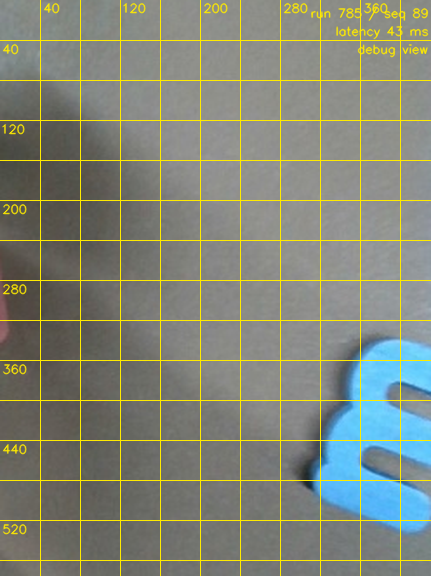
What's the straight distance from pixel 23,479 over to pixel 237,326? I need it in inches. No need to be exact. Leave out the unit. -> 2
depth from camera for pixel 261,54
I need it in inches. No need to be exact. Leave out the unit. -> 6
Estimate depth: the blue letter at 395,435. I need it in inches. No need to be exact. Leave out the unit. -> 5
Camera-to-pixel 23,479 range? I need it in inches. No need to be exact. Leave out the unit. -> 6
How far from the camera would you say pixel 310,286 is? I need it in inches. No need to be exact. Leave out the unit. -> 6
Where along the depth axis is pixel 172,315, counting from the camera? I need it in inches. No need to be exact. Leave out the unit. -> 6
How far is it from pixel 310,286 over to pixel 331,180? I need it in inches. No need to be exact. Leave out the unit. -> 1
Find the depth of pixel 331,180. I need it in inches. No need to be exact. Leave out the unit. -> 6
